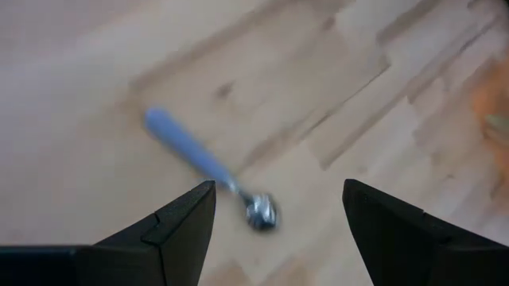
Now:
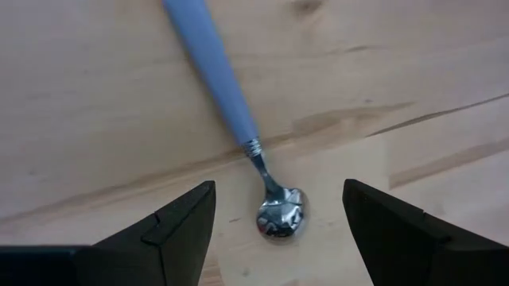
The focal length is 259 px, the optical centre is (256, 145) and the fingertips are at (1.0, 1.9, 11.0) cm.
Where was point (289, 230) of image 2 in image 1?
[271, 222]
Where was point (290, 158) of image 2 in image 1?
[252, 176]
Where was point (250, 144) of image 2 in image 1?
[222, 176]
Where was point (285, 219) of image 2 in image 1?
[266, 216]
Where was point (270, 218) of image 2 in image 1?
[255, 219]
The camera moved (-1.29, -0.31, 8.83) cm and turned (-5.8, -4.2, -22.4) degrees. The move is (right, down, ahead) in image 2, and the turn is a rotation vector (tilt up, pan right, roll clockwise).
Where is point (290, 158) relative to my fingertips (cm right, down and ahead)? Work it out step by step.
In image 1: (252, 176)
Lens distortion: small
With the camera's turn undone = (252, 176) rotated by (5.8, 4.2, 22.4) degrees = (264, 150)
Disparity in x = 264 - 290 = -26 px
Pixels from centre = 264 - 256 = 8 px
Depth = (focal length * move right - pixels from centre * move ahead) / disparity = (259 * (-1.29) - 8 * 8.83) / (-26) = (-334.11 - 70.64) / (-26) = -404.75 / (-26) = 15.6 cm
Right of the camera = (x - centre x) * depth / focal length = (290 - 256) * 15.6 / 259 = 2.0 cm
Down from the camera = (y - centre y) * depth / focal length = (158 - 145) * 15.6 / 259 = 0.8 cm
Offset = (right, down, depth) - fingertips = (2.0, 0.8, 15.6) - (1.0, 1.9, 11.0) = (1.0, -1.1, 4.6) cm
Between the fingers? no
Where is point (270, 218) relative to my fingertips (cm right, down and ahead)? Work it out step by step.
In image 1: (255, 219)
Lens distortion: small
With the camera's turn undone = (255, 219) rotated by (5.8, 4.2, 22.4) degrees = (251, 190)
Disparity in y = 190 - 218 = -28 px
Pixels from centre = 190 - 145 = 45 px
Depth = (focal length * move down - pixels from centre * move ahead) / disparity = (259 * (-0.31) - 45 * 8.83) / (-28) = (-80.29 - 397.35) / (-28) = -477.64 / (-28) = 17.1 cm
Right of the camera = (x - centre x) * depth / focal length = (270 - 256) * 17.1 / 259 = 0.9 cm
Down from the camera = (y - centre y) * depth / focal length = (218 - 145) * 17.1 / 259 = 4.8 cm
Offset = (right, down, depth) - fingertips = (0.9, 4.8, 17.1) - (1.0, 1.9, 11.0) = (-0.1, 2.9, 6.1) cm
Between the fingers? no
